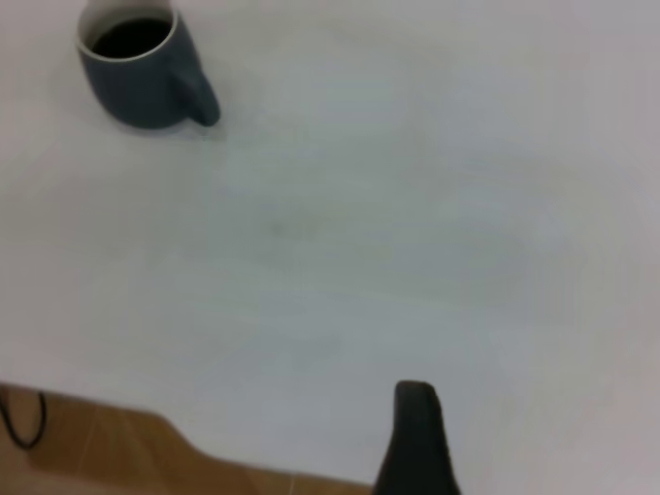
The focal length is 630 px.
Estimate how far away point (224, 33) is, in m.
0.606
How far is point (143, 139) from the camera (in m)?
0.559
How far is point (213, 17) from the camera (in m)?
0.613
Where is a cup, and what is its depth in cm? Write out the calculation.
Position in the image: (138, 88)
Opposite edges: (90, 87), (192, 45)
Apparent size = sqrt((192 - 90)^2 + (87 - 45)^2) = 110 px
Actual size ≈ 9.2 cm
Distance from the camera = focal length * actual size / apparent size = 630 * 9.2 / 110 = 52.7 cm
